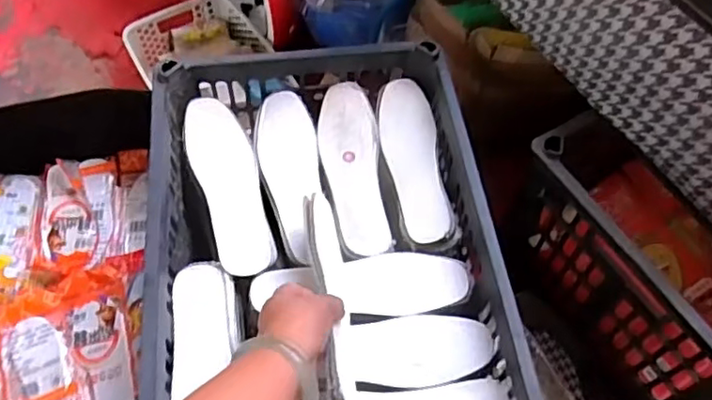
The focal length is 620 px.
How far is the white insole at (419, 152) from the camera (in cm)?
74.0
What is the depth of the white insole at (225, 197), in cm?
71.2
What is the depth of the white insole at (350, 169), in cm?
73.5
